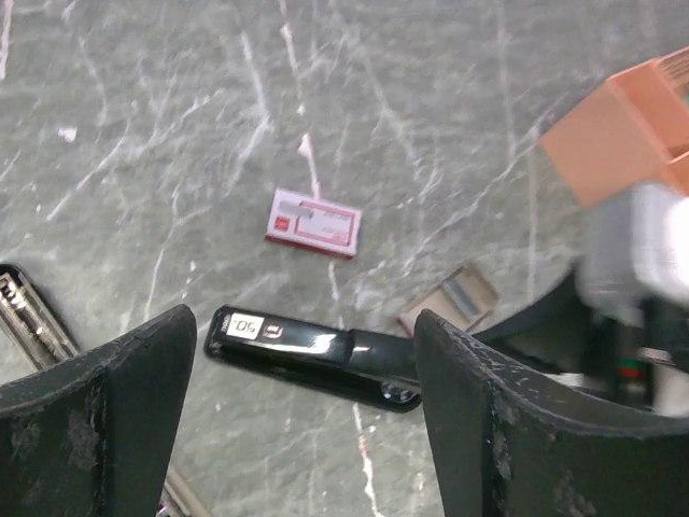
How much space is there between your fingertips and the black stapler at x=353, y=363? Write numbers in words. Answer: five inches
